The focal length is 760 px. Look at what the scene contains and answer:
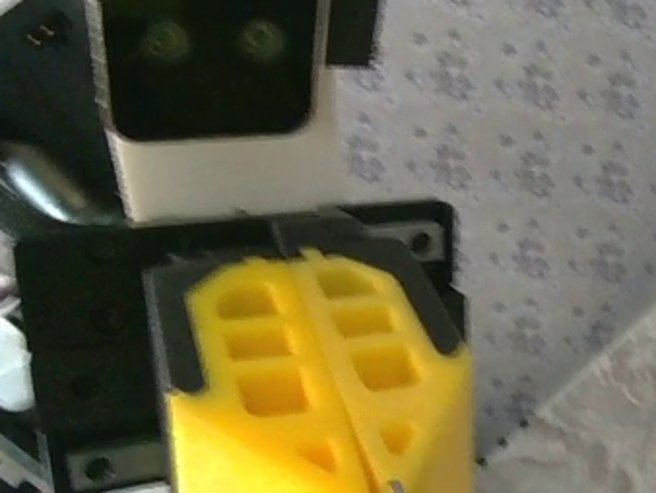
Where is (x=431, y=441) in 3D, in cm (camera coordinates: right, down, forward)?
(1.5, 2.9, 11.0)

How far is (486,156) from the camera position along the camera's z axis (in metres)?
0.745

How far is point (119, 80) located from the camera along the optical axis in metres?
0.150

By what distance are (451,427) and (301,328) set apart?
31 millimetres

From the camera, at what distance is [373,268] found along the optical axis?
0.484 feet

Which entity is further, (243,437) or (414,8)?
(414,8)

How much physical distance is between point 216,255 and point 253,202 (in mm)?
23

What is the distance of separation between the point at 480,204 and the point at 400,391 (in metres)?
0.657

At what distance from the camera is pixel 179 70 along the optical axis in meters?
0.151

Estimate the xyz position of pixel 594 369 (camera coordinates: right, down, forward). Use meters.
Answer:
(0.260, 0.120, 0.712)

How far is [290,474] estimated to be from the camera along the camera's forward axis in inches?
4.13

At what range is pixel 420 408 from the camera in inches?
4.54

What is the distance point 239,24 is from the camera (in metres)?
0.149

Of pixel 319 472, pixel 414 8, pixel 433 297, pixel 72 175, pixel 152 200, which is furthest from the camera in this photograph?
pixel 414 8

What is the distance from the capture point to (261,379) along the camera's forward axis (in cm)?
12.1

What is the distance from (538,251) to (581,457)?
226mm

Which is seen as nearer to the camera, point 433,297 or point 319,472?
point 319,472

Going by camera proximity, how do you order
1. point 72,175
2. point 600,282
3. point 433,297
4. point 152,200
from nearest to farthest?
point 433,297 → point 152,200 → point 72,175 → point 600,282

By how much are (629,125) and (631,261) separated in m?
0.145

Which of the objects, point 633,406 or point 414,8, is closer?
point 633,406

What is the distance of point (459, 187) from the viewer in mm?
751

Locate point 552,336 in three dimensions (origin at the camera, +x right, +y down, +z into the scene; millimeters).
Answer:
(242, 98, 797)

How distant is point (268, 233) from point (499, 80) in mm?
611
